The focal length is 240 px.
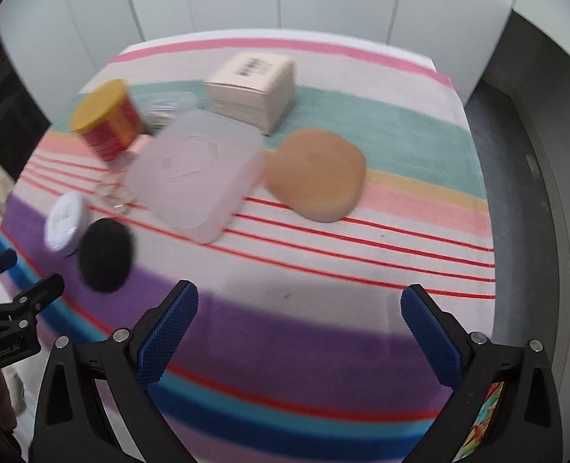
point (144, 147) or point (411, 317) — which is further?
point (144, 147)

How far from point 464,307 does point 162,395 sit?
19.6 cm

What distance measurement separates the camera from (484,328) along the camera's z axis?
11.3 cm

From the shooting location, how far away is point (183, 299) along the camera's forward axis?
97 millimetres

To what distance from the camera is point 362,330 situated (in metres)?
0.123

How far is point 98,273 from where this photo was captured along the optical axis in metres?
0.131

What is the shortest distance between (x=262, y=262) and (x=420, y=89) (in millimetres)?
239

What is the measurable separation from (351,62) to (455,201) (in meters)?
0.189

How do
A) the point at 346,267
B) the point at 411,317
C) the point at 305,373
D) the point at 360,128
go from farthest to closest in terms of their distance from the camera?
1. the point at 360,128
2. the point at 346,267
3. the point at 305,373
4. the point at 411,317

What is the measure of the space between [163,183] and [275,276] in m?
0.088

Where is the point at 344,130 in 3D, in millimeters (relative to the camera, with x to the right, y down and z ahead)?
(47, -79, 176)

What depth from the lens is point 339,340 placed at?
122 millimetres

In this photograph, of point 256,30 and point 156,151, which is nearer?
point 156,151

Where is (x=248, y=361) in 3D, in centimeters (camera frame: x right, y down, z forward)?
(-2.0, 7.2, 11.9)

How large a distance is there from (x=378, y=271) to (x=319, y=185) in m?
0.063

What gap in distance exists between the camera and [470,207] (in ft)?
0.482

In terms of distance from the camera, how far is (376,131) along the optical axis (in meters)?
0.176

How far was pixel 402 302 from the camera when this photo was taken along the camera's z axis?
10.6cm

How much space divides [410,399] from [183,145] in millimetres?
213

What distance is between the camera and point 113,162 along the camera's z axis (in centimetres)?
15.8

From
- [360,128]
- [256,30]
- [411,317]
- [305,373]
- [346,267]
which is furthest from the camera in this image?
[256,30]

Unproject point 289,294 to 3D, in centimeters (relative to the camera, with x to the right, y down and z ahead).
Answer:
(0.2, 3.5, 13.3)
